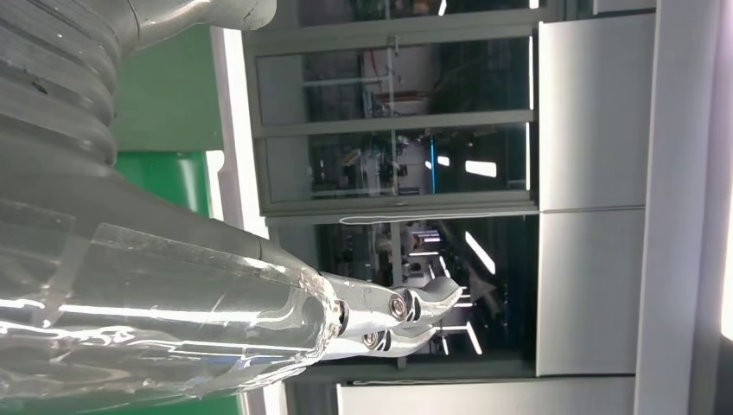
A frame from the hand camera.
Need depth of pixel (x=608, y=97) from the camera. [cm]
258.5 cm
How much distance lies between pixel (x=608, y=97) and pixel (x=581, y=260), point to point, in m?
1.188 m
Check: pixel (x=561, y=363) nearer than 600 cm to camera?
yes
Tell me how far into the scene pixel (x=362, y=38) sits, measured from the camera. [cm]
271.5 cm
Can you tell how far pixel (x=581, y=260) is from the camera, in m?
2.779 m
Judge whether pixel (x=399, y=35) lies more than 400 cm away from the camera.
no
